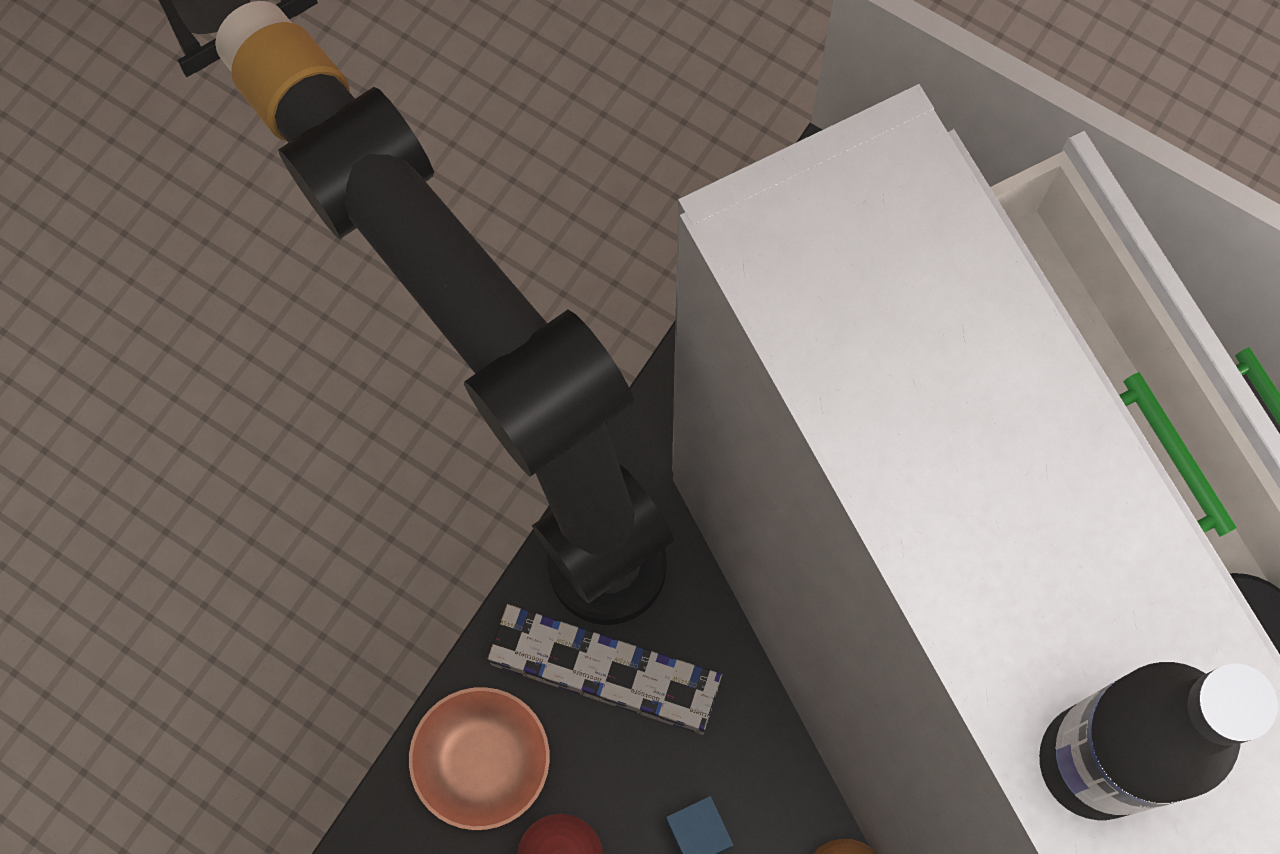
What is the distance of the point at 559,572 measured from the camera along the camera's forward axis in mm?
1508

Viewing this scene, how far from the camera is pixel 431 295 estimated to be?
121.1 centimetres

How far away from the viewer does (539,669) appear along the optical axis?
148.2cm

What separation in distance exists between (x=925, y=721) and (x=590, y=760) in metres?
0.543

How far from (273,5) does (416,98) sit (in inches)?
43.12

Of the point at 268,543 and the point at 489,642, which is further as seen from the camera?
the point at 268,543

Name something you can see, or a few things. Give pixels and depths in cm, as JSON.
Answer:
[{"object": "bowl", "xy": [479, 758], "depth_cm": 149.6}, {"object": "block", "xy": [699, 829], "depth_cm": 143.4}]

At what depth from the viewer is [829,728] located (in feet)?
4.512

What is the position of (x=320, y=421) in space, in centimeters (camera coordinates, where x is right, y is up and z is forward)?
(-42.1, 0.7, 232.5)

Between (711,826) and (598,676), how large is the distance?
0.155m

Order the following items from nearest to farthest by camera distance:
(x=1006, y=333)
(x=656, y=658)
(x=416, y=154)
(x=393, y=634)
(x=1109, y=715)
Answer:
(x=1109, y=715) < (x=1006, y=333) < (x=416, y=154) < (x=656, y=658) < (x=393, y=634)

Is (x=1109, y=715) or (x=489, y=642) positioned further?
(x=489, y=642)

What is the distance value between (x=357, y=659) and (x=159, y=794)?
0.292m

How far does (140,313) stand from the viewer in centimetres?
237.1

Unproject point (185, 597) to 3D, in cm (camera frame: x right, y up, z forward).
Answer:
(-58.2, -21.8, 226.1)

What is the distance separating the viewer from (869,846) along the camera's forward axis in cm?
147.5

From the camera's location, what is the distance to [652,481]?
1566mm

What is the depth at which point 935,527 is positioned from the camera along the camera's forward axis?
943 mm
